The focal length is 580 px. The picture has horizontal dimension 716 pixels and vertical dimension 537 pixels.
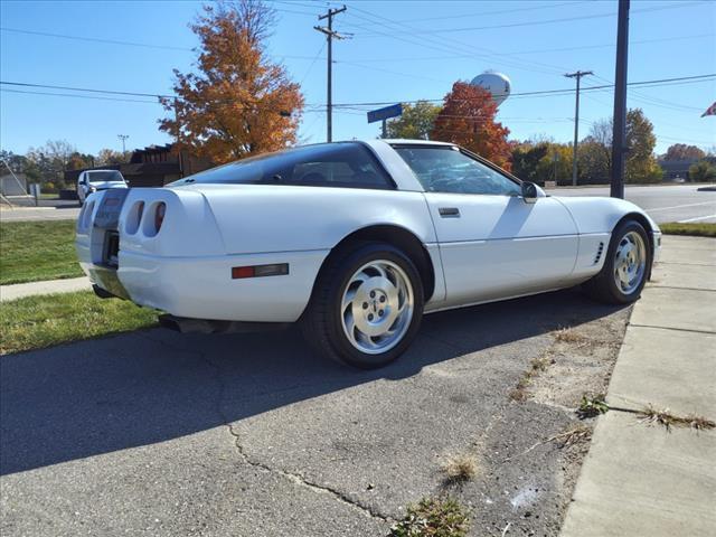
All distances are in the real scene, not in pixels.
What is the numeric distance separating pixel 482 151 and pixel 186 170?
836 inches

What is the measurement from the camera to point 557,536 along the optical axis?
1.81 metres

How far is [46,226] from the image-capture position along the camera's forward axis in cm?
1252

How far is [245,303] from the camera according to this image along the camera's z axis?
296 cm

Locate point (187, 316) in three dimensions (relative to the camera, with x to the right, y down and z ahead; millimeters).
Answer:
(-854, 238, 2889)

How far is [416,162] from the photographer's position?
152 inches

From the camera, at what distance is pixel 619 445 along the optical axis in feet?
7.77

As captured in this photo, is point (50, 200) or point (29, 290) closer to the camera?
point (29, 290)

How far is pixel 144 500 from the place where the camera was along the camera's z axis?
2125 millimetres

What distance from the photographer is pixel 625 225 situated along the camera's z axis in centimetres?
482

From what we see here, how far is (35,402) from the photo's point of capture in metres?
3.22

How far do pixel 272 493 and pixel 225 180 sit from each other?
6.38 ft

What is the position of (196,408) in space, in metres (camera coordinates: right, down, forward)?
(-0.83, 0.72, 2.97)

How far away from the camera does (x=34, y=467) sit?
244cm

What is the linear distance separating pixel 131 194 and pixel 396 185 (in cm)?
156

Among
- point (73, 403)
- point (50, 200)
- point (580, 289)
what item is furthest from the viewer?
point (50, 200)

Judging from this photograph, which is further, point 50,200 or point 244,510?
point 50,200

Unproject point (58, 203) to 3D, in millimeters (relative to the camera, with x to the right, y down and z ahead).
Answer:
(-21991, -4809, 42406)

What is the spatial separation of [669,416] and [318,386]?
5.68 feet

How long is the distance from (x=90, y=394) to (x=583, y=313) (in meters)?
3.60

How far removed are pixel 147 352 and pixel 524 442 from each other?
2.70 m

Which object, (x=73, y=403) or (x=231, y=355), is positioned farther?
(x=231, y=355)

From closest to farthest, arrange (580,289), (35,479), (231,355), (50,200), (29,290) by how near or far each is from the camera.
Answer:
(35,479) → (231,355) → (580,289) → (29,290) → (50,200)
